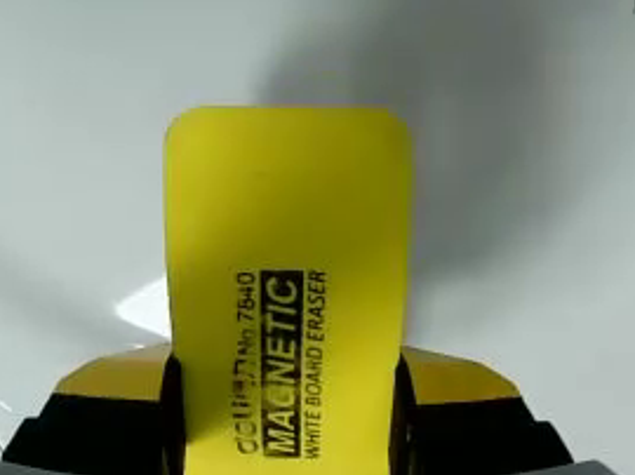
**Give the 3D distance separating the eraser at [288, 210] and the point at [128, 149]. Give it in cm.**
9.2 cm

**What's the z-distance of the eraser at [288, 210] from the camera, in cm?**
9.0 cm

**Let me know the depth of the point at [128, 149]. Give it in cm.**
15.6 cm

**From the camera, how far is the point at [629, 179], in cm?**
16.0 cm

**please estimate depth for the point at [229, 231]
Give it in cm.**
8.9 cm

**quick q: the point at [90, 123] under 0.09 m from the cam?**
No

